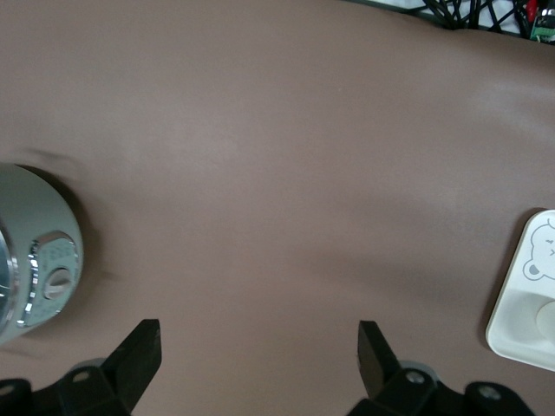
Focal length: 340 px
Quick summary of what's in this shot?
A mostly bare brownish surface with a pale green appliance with a knob at the left, a white item with a bear drawing at the right, some black wire-like strands at the top right, and two black gripper fingers at the bottom.
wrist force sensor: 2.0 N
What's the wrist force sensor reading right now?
The wrist force sensor reads 2.0 N.
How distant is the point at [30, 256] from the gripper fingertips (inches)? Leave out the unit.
14.2
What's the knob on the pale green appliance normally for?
It's normally turned to adjust a setting on the appliance.
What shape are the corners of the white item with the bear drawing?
Rounded
